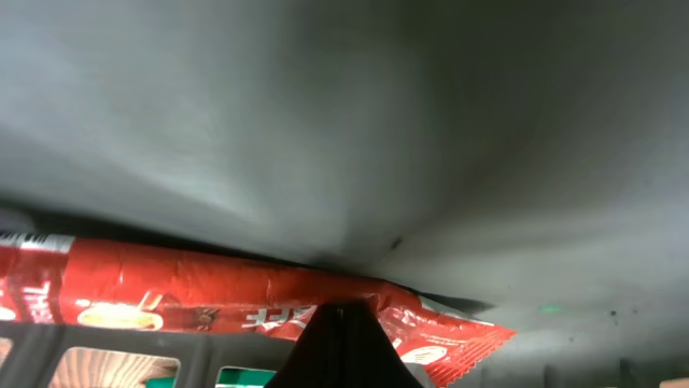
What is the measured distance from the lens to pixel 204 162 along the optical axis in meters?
0.059

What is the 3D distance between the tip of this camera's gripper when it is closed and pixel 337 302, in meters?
0.015

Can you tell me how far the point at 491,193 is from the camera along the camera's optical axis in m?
0.065

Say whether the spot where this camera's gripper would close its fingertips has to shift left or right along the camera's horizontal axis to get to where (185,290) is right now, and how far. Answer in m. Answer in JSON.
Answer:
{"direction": "left", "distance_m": 0.032}

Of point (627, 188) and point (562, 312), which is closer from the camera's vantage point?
point (627, 188)

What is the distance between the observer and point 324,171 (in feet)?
0.199

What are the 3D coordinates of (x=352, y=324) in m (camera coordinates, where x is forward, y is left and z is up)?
(0.077, -0.002, -0.029)

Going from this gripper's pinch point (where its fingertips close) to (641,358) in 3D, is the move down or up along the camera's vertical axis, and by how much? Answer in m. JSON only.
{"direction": "down", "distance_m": 0.025}

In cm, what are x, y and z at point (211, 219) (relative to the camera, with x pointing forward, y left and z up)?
(7.1, 2.7, -0.5)

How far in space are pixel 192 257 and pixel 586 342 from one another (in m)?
0.140

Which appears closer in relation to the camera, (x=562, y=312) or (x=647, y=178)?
(x=647, y=178)

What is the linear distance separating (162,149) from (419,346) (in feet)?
0.268

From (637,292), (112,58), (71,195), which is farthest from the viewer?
(637,292)

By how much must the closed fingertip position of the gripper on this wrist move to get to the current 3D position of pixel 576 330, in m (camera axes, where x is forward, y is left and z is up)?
(0.029, -0.084, -0.015)

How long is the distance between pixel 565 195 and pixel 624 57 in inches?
1.10

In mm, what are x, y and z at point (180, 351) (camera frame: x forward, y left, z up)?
(85, 41, -39)

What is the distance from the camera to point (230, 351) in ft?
0.290

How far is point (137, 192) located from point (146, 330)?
32mm

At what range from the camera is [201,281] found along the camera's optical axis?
74 mm

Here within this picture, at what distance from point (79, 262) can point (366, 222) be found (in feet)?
0.188

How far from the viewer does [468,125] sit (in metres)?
0.055

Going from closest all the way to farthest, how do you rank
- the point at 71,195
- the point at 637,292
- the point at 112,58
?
the point at 112,58 < the point at 71,195 < the point at 637,292

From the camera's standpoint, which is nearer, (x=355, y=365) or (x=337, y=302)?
(x=355, y=365)

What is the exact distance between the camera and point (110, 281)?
0.068 m

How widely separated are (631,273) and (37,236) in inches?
5.53

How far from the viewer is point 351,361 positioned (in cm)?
6.3

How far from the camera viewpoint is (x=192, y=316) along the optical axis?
0.247 ft
